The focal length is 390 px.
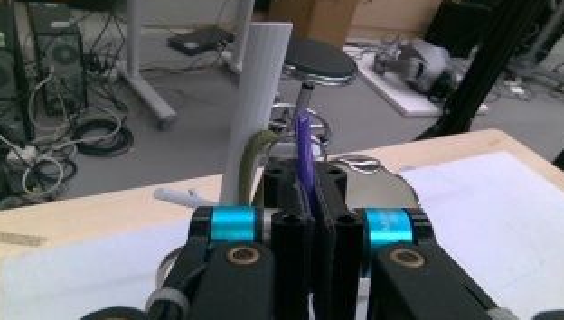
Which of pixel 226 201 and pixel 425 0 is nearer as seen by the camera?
pixel 226 201

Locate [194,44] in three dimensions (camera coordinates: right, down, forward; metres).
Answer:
(-0.509, -0.667, 2.269)

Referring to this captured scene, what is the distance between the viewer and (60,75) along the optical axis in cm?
144.9

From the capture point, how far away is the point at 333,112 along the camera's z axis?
83.65 inches

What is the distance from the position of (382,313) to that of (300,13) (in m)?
2.414

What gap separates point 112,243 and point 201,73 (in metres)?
1.837

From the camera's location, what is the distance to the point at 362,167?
38.0 centimetres

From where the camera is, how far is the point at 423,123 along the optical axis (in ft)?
7.427

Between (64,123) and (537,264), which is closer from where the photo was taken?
(537,264)

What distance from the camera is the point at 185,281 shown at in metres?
0.071

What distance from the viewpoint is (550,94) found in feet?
10.497

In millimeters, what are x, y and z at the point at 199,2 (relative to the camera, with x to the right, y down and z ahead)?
(-397, -752, 1889)

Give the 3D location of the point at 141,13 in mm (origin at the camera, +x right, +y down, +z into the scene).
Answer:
(-632, -658, 1757)

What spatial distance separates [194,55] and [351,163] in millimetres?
2043

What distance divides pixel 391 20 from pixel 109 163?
8.425ft

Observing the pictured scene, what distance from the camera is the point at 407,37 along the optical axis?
3.346 m

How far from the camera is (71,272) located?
1.122 ft

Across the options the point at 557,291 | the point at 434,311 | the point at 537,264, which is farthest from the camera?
the point at 537,264

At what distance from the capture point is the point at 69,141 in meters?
1.412

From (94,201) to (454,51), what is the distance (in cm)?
331.1

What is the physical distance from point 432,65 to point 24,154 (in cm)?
214.0

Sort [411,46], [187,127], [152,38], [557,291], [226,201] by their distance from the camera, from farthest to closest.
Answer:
[411,46], [152,38], [187,127], [557,291], [226,201]

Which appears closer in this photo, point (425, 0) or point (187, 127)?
point (187, 127)
